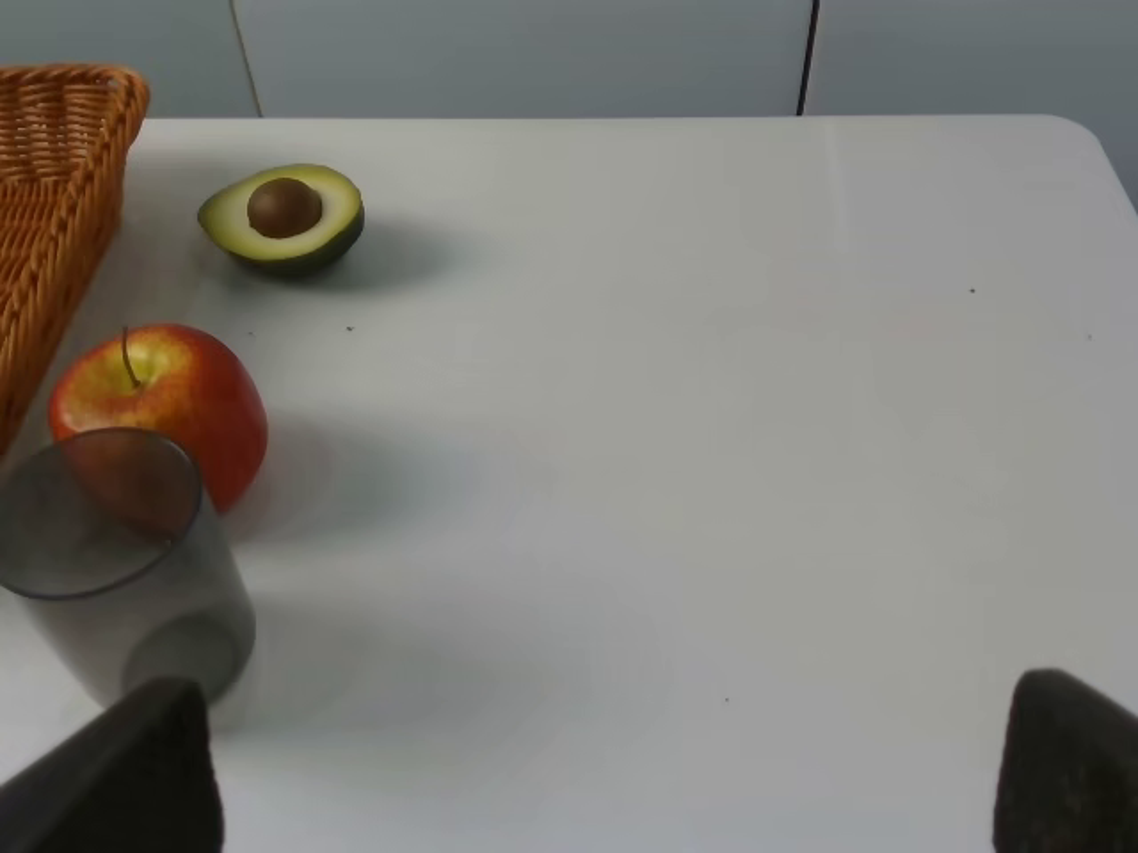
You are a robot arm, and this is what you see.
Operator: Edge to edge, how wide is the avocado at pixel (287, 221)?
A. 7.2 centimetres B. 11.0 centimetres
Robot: A. 7.2 centimetres
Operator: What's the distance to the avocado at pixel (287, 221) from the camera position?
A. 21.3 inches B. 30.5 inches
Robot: A. 21.3 inches
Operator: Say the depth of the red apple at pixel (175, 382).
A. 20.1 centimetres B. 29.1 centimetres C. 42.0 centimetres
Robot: C. 42.0 centimetres
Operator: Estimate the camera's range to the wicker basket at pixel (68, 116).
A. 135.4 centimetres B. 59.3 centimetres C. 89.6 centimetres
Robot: B. 59.3 centimetres
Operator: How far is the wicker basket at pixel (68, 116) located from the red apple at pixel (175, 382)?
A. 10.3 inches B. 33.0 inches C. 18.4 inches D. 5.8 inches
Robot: A. 10.3 inches
